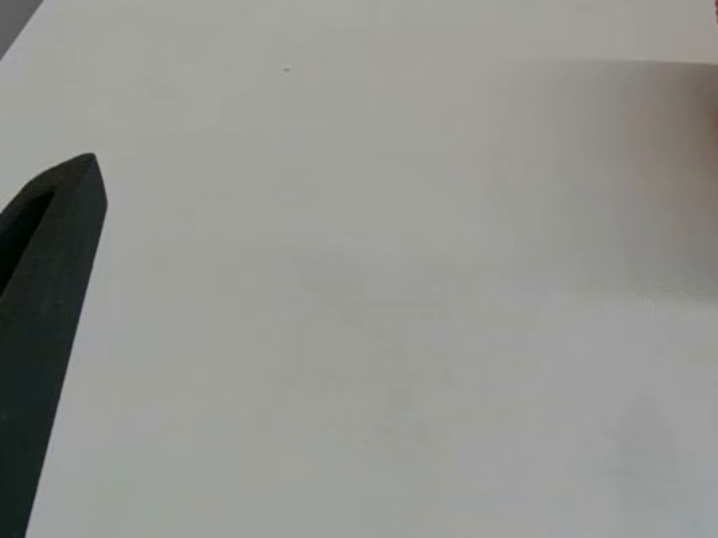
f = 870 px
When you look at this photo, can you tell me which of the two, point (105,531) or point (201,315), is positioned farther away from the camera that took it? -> The more distant is point (201,315).
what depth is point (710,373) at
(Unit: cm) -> About 35.7 cm from the camera.
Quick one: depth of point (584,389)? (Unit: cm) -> About 35.1 cm from the camera.
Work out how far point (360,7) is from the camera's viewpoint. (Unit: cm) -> I'd estimate 57.8 cm.
